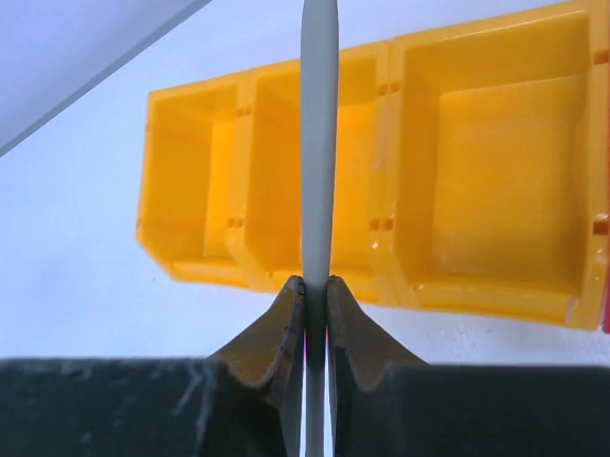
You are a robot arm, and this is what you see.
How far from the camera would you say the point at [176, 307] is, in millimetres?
471 millimetres.
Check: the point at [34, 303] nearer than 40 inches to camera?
Yep.
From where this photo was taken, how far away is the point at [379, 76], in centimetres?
27.9 centimetres.
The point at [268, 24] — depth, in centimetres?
44.2 centimetres.
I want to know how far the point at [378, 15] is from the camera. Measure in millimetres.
373 millimetres.
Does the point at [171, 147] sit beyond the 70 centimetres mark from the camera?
Nope.
